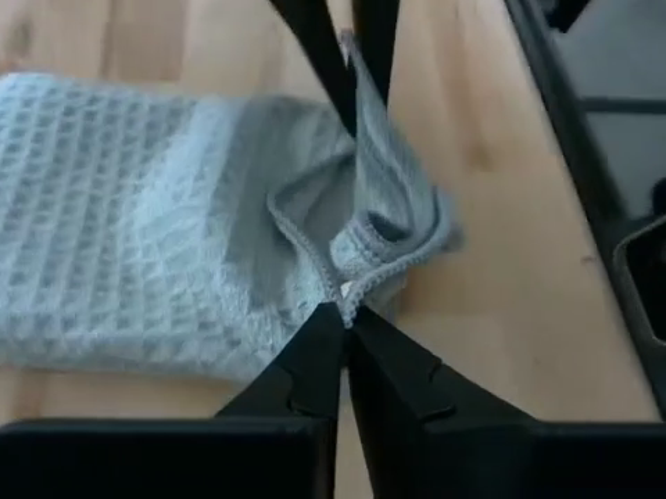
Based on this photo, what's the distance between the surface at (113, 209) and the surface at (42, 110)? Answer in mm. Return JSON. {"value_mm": 58}
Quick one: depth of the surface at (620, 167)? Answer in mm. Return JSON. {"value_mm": 232}
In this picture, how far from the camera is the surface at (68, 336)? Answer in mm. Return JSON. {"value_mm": 133}
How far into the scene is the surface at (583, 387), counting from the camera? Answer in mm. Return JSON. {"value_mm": 173}
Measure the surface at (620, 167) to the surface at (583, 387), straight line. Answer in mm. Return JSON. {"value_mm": 120}
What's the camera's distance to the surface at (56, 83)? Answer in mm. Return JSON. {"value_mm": 184}
